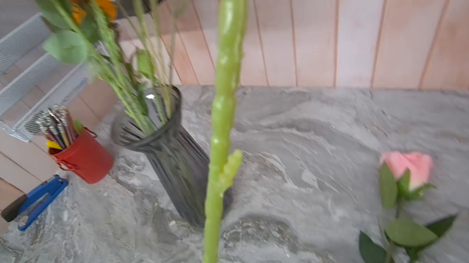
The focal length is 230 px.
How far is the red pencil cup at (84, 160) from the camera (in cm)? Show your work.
Real size ~ 11.0 cm
Edge pixels: (72, 143), (99, 180)
Size in the image = sqrt((99 - 72)**2 + (180 - 143)**2) = 46 px
Depth = focal length * real size / size in the image = 230 * 11.0 / 46 = 55.0 cm
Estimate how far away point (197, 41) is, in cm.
59.9
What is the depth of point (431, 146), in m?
0.35
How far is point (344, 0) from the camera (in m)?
0.38
